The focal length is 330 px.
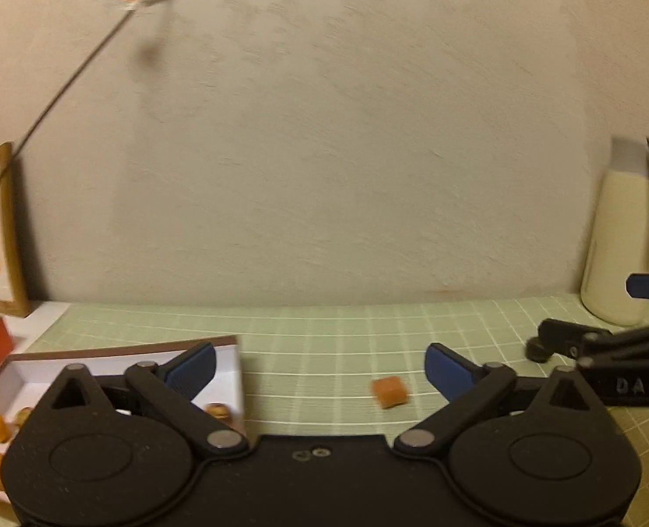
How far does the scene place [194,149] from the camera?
16.29 inches

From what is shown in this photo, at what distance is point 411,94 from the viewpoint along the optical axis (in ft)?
1.23

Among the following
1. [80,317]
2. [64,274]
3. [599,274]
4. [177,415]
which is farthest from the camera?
[64,274]

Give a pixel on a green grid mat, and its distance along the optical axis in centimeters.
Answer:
(330, 329), 40.3 centimeters

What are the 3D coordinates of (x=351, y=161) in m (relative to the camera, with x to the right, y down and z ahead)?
(0.035, -0.133, 0.413)

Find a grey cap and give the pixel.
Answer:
[630, 156]

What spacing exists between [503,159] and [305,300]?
1.172ft

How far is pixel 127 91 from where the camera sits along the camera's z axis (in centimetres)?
38.0

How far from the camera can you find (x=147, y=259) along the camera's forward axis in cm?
47.5

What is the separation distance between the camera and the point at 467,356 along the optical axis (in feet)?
1.09

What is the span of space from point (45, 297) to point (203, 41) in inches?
23.84

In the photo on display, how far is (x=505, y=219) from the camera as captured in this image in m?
0.42

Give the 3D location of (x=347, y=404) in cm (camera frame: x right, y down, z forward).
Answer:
(2.1, 13.1, 28.3)

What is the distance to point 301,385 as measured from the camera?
311mm

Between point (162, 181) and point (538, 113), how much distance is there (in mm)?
560

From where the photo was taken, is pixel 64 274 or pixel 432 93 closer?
pixel 432 93

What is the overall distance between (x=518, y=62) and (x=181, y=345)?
0.56 meters

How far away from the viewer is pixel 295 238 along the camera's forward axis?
1.489ft

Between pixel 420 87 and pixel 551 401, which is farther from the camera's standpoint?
pixel 420 87
